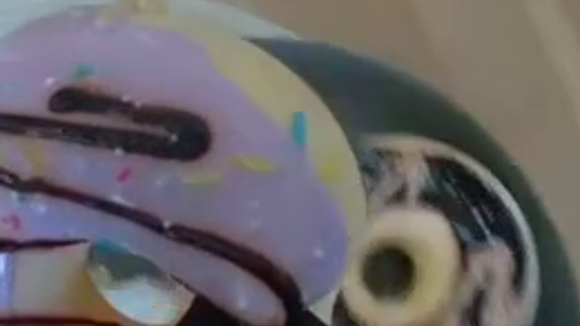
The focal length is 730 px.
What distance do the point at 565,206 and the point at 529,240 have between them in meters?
0.041

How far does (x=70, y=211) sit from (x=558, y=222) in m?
0.185

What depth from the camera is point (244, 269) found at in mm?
95

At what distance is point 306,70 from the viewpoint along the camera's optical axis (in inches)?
8.77

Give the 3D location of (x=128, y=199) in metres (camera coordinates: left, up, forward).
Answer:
(0.021, -0.005, 0.094)

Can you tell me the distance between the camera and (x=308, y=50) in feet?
0.744

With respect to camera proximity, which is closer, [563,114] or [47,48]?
[47,48]

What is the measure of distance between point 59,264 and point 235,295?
0.025m

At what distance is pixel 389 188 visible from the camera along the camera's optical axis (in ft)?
0.688

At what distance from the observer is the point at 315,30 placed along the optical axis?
0.838ft

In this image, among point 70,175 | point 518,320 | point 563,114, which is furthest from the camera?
point 563,114

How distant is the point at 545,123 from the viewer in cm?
24.8

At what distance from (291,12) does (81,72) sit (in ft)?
0.550

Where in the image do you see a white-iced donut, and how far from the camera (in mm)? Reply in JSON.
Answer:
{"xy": [404, 262], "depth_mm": 210}

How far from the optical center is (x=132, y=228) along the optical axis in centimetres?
9.4

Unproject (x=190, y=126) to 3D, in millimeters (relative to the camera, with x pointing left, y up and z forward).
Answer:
(13, 5, 96)

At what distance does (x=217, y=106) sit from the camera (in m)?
0.098

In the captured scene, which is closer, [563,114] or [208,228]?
[208,228]
